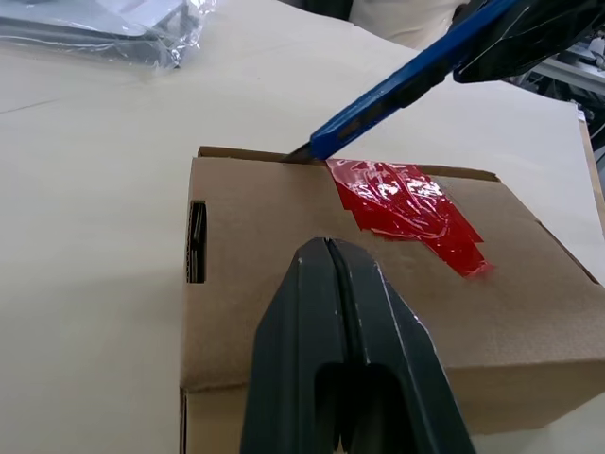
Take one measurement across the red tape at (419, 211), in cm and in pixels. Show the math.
True span ~ 6.0 cm
Endpoints: (331, 171), (482, 240)
Apparent span = sqrt((482 - 331)**2 + (240 - 171)**2) = 166 px
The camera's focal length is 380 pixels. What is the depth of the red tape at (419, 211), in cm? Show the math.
Distance from the camera = focal length * true span / apparent span = 380 * 6.0 / 166 = 13.7 cm
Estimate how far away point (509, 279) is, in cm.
11.9
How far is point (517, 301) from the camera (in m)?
0.112
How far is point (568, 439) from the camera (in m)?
0.139
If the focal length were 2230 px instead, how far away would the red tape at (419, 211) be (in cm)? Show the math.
Distance from the camera = focal length * true span / apparent span = 2230 * 6.0 / 166 = 80.6 cm
